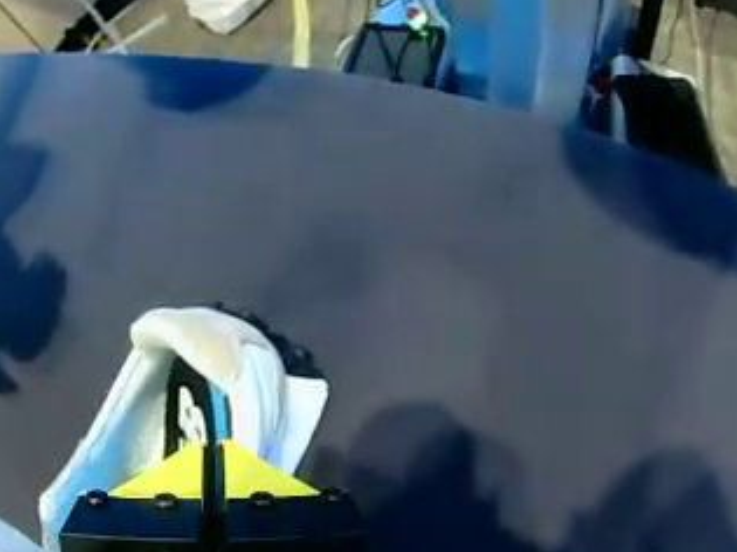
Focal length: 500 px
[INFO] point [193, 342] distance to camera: 200 mm
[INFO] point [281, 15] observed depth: 1624 mm
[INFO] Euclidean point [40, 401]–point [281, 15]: 1682 mm
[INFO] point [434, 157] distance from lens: 352 mm
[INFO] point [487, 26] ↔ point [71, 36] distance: 2014 mm
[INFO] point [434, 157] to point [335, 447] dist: 208 mm
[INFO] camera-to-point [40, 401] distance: 318 mm
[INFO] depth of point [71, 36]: 1755 mm
